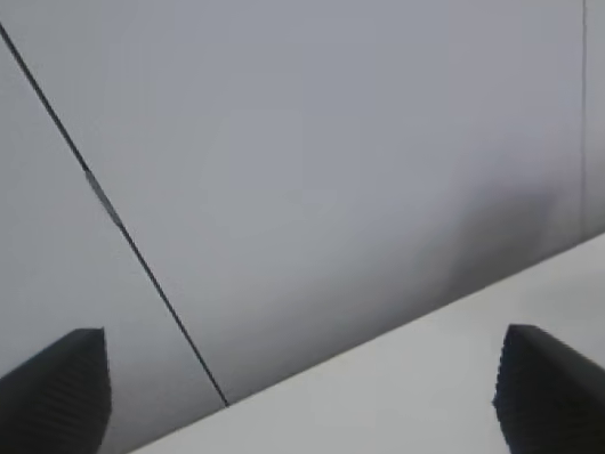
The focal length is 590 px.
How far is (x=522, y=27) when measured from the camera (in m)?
0.459

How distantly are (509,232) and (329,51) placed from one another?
288mm

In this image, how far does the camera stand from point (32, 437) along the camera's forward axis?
0.092 metres

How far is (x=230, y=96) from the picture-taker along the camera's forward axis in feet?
1.289

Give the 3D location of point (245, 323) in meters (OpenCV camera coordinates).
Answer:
(-0.049, 0.084, 0.511)

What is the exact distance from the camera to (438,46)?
0.438 m

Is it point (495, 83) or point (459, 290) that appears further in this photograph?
point (459, 290)

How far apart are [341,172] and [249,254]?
9.9 centimetres

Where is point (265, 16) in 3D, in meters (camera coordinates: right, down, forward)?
(-0.023, -0.133, 0.374)

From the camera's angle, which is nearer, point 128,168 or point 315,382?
point 128,168

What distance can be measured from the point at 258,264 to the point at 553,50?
298 mm

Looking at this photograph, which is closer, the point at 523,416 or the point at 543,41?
the point at 523,416

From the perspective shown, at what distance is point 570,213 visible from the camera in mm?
605

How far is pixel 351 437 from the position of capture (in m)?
0.424

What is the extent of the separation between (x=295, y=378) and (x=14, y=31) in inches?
12.36

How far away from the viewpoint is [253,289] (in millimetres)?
494

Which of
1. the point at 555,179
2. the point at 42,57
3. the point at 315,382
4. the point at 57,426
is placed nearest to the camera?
the point at 57,426

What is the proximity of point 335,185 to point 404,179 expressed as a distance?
66 mm

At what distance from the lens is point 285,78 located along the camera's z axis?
15.84 inches

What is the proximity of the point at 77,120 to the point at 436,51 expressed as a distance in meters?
0.258

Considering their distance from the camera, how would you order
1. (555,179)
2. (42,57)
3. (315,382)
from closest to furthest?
(42,57)
(315,382)
(555,179)

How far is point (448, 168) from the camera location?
50.8cm

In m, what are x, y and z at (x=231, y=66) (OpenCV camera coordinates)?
(-0.046, -0.104, 0.382)
